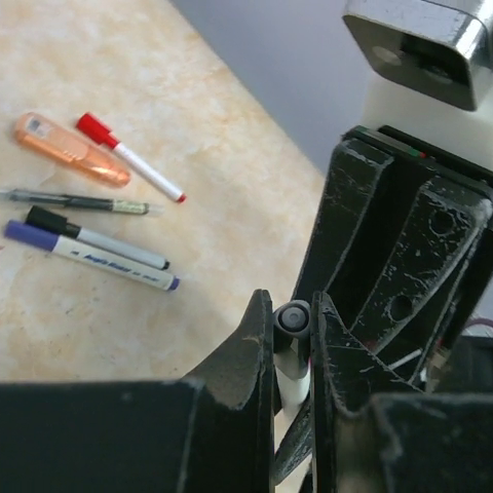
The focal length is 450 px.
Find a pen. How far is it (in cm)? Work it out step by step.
Position in the image: (75, 251)
Edge pixels: (6, 227), (178, 284)
Size in the image = √((178 - 6)² + (284 - 227)²) = 181 px
Actual size ≈ 12.2 cm
Depth = focal length × actual size / size in the image = 450 × 12.2 / 181 = 30.3 cm
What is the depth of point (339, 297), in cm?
17.5
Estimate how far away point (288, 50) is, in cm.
58.2
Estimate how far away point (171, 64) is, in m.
0.475
